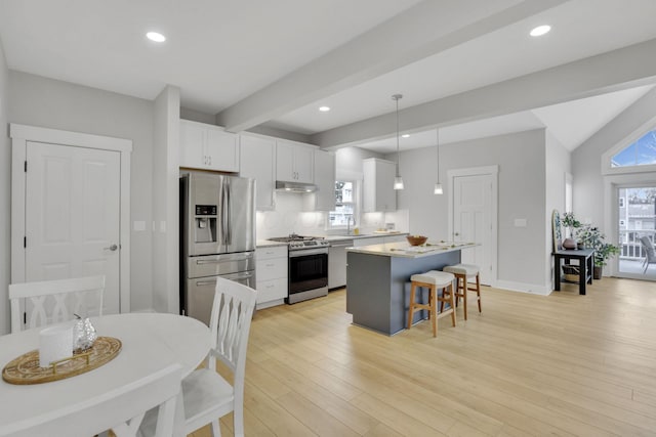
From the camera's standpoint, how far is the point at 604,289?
5637 mm

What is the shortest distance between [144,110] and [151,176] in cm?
79

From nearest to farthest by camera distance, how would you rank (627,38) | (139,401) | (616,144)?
(139,401), (627,38), (616,144)

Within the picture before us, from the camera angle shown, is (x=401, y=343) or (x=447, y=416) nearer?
(x=447, y=416)

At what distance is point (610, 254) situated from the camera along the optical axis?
6.57 meters

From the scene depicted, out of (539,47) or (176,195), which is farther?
(176,195)

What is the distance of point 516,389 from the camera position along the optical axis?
95.7 inches

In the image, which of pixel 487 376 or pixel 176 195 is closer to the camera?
pixel 487 376

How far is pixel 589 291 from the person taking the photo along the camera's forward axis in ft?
18.1

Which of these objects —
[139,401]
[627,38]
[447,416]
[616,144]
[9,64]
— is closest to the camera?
[139,401]

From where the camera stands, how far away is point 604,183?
22.0 ft

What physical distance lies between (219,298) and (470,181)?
5382 mm

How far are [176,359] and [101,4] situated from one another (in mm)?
2373

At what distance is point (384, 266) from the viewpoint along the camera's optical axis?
355 cm

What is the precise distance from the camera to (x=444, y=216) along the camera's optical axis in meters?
6.42

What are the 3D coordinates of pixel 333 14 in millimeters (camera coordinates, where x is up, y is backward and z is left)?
(1425, -2285, -39)

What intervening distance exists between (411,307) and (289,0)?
10.1 ft

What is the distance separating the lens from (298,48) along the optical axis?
275cm

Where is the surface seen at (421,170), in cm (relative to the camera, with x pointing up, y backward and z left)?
(99, -673, -193)

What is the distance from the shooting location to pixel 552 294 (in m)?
5.28

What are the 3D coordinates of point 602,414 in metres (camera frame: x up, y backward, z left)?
(-1.27, -2.12, -1.77)

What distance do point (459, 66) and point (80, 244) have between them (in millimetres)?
4248

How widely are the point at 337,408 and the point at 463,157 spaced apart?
524 centimetres
